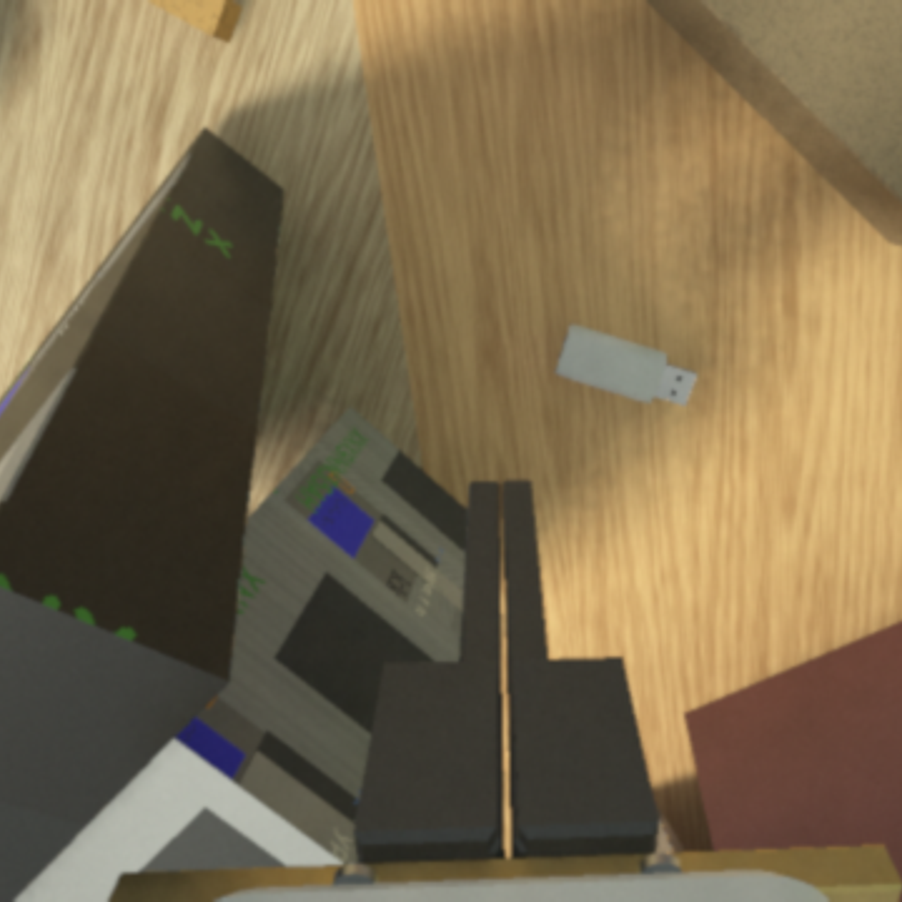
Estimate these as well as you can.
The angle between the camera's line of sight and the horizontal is 70 degrees.
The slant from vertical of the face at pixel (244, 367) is 0 degrees.
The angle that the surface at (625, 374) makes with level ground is 2 degrees.
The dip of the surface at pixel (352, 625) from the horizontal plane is 90 degrees.
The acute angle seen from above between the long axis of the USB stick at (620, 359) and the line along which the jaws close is 18 degrees.
